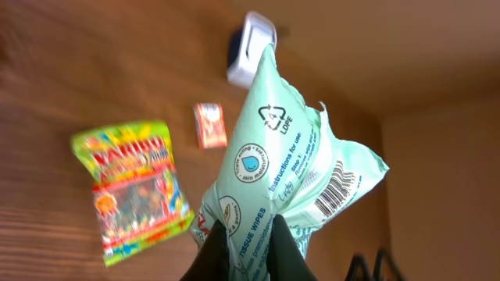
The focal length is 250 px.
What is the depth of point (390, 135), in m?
1.006
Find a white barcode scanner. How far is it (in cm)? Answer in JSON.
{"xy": [252, 37], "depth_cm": 51.9}
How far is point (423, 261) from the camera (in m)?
0.819
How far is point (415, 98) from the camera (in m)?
0.875
